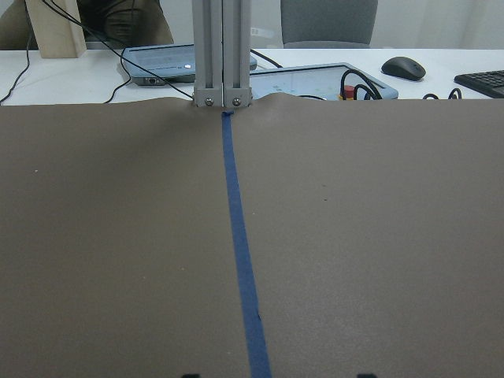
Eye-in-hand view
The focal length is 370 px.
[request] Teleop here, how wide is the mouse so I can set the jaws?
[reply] About 5.0 cm
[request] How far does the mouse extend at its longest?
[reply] About 9.2 cm
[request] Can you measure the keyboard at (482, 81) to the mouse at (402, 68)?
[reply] About 16.7 cm
